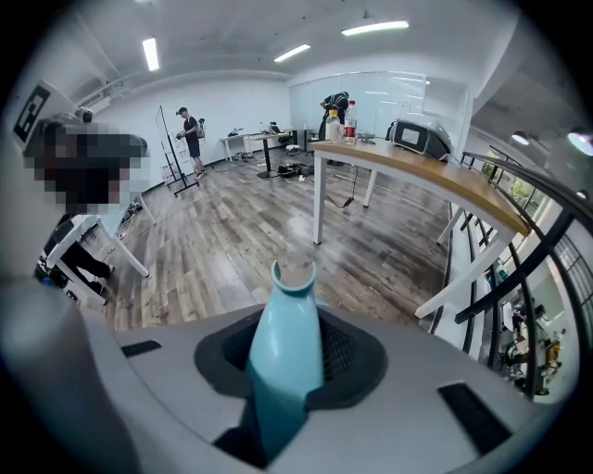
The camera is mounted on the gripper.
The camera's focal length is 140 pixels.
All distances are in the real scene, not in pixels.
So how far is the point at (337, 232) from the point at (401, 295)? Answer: 0.75 m
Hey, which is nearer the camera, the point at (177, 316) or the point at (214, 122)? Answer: The point at (177, 316)
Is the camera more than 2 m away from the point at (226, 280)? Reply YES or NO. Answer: NO
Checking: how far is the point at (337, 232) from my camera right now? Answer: 1.29 m
